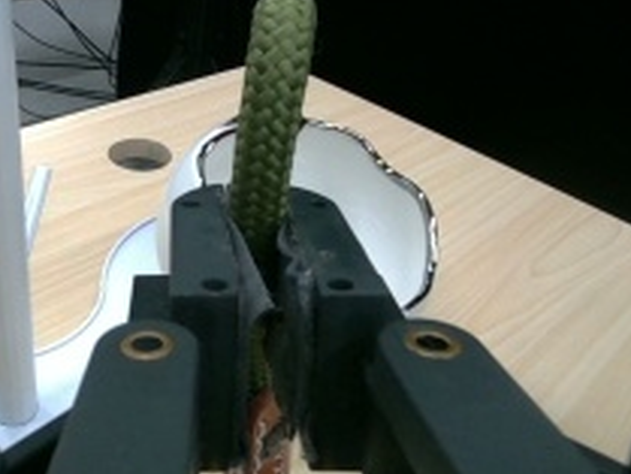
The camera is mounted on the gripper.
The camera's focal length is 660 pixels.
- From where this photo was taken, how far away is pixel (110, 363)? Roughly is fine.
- 0.07 m
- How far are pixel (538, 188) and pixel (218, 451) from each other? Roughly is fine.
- 0.53 m
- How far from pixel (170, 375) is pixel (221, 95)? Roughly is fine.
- 0.57 m
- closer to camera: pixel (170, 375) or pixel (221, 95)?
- pixel (170, 375)
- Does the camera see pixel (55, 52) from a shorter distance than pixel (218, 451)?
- no
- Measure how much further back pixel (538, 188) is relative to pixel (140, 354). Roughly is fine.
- 0.50 m
